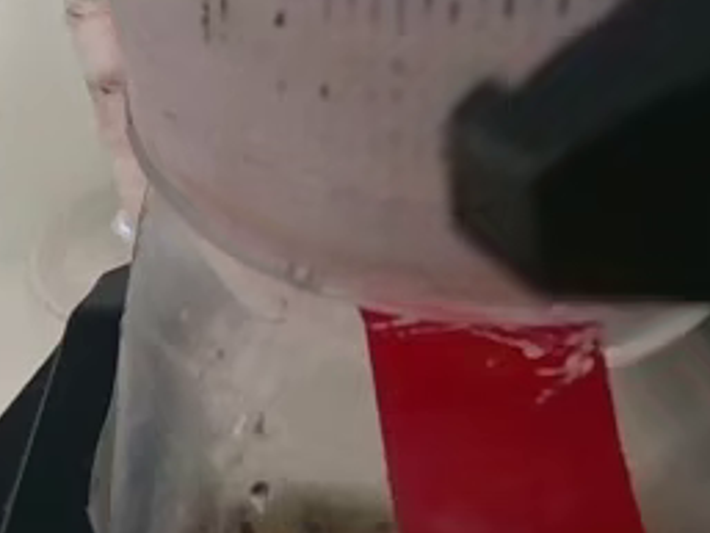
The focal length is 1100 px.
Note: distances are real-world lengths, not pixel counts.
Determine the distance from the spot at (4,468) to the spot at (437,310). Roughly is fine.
3 cm
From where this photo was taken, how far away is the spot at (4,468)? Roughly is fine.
7 cm
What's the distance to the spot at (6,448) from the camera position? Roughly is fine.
7 cm
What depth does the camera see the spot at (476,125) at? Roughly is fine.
6 cm
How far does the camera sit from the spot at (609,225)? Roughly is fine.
6 cm
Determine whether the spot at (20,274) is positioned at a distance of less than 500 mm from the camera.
yes
